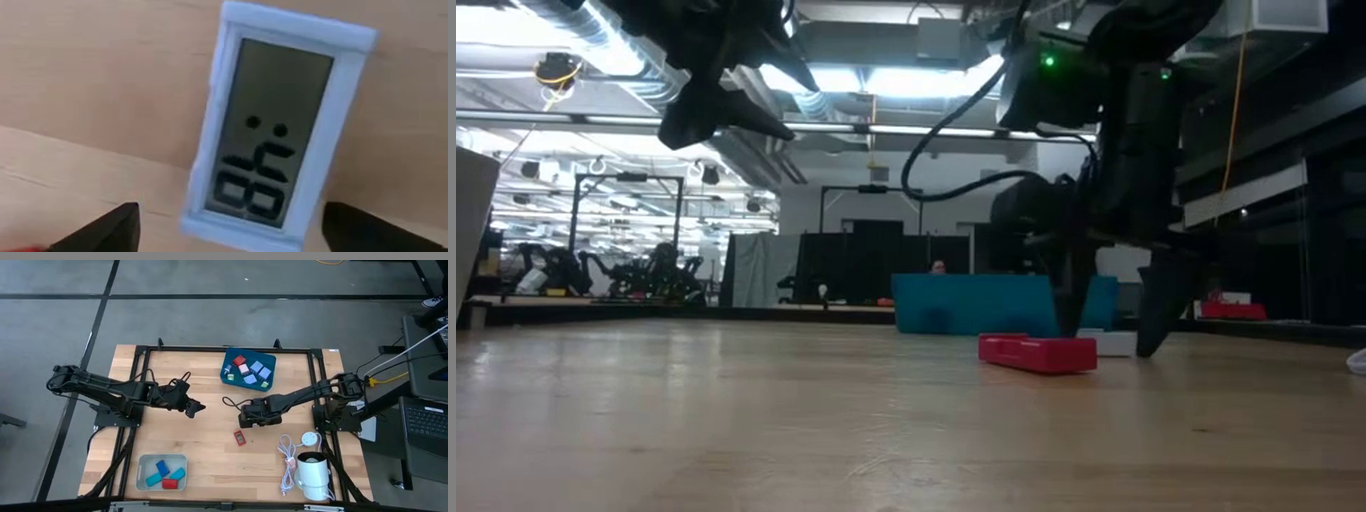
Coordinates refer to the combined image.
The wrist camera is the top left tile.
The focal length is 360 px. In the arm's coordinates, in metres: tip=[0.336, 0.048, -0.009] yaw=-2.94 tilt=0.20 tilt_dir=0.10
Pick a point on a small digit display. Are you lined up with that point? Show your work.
Small digit display: at (278, 149)
Where the gripper would land: (239, 217)
Gap right in the image: about 0.010 m
Gap up in the image: about 0.025 m
Image right, in the arm's axes = (cos(yaw), sin(yaw)) = (cos(-2.94), sin(-2.94)) = (-0.980, -0.200)
Image up, in the arm's axes = (-sin(yaw), cos(yaw)) = (0.200, -0.980)
Move = gap right * image right + gap up * image up = 0.010 * (-0.980, -0.200) + 0.025 * (0.200, -0.980) = (-0.005, -0.027) m
New position = tip + move = (0.336, 0.048) + (-0.005, -0.027) = (0.331, 0.021) m
Distance to move = sqrt((-0.005)^2 + (-0.027)^2) = 0.027 m
Lined up (within 0.02 m)? 0.027 >= 0.02, so no
